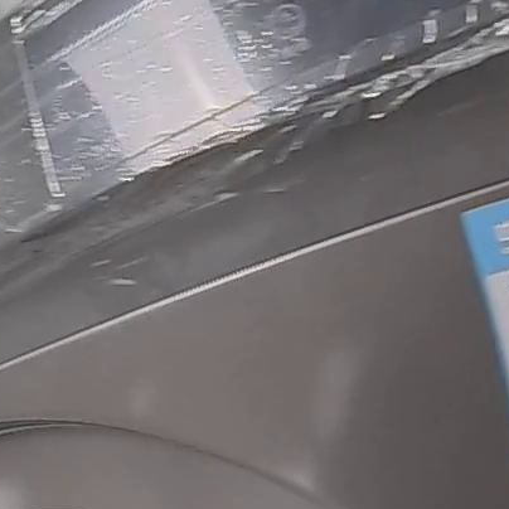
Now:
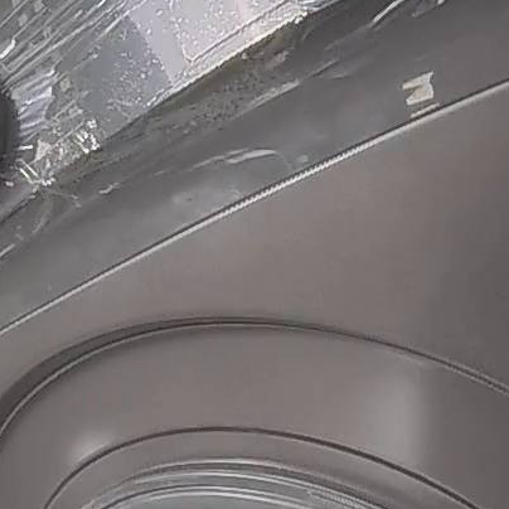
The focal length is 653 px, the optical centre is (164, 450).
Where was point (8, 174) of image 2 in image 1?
out of view
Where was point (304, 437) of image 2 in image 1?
out of view
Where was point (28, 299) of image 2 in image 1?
out of view
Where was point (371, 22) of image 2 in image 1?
[218, 175]
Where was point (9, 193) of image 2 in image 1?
out of view
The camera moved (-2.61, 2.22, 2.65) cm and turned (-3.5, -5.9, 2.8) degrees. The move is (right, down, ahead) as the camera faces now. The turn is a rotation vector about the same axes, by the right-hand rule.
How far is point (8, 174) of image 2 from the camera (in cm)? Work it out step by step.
Same point in image 1: out of view, so can't triangulate
Depth by eye ~ 24.6 cm
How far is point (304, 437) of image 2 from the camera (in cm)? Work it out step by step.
Same point in image 1: out of view, so can't triangulate
Depth by eye ~ 25.1 cm
